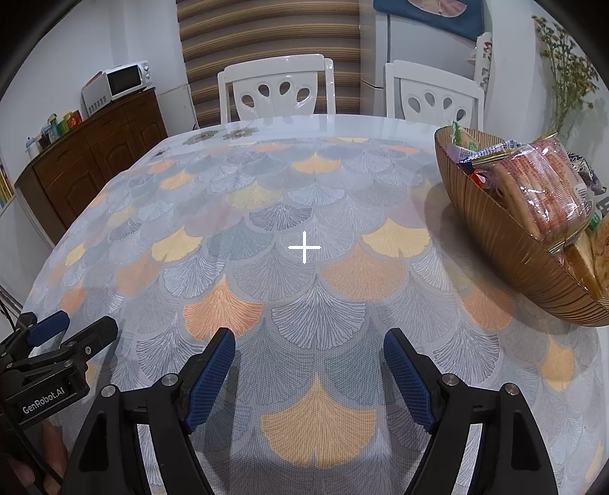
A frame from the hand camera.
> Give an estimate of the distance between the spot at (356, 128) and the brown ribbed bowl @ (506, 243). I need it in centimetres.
Between the spot at (356, 128) and the brown ribbed bowl @ (506, 243), the distance is 38.9 cm.
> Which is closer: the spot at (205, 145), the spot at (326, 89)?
Measured from the camera, the closer of the spot at (205, 145) and the spot at (326, 89) is the spot at (205, 145).
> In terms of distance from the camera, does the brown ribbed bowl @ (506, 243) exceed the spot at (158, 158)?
No.
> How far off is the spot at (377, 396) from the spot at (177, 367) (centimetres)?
As the crow flies, the spot at (177, 367) to the spot at (377, 396) is 11.7 cm.
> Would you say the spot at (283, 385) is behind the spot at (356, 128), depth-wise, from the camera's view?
No.
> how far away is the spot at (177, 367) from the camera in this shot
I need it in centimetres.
The distance between the lens and the spot at (177, 367) is 11.9 cm.
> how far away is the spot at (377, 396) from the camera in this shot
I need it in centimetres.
Seen from the camera, the spot at (377, 396) lies at a depth of 10.6 cm.
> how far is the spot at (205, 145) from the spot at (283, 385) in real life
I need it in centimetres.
Measured in 3D, the distance from the spot at (283, 385) to the spot at (205, 145) is 46.8 cm.
